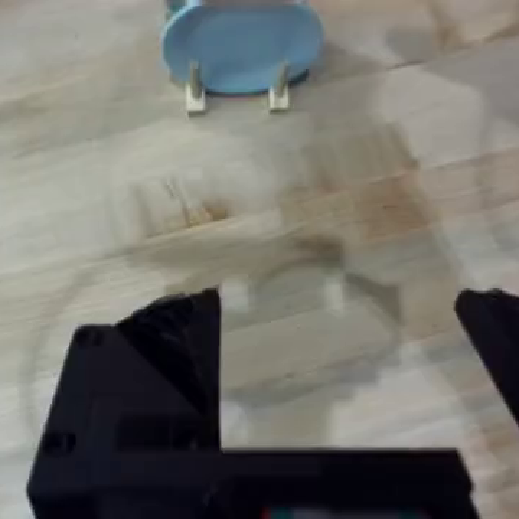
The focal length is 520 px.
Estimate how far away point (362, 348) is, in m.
0.44
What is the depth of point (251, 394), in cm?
43.5
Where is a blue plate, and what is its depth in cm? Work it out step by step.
Position in the image: (240, 38)
Endpoints: (163, 46), (320, 48)
Apparent span = sqrt((320 - 163)^2 + (48 - 46)^2) = 157 px
Physical span ≈ 11.3 cm
Distance from the camera = focal length * physical span / apparent span = 520 * 11.3 / 157 = 37.4 cm
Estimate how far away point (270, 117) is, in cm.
44.2
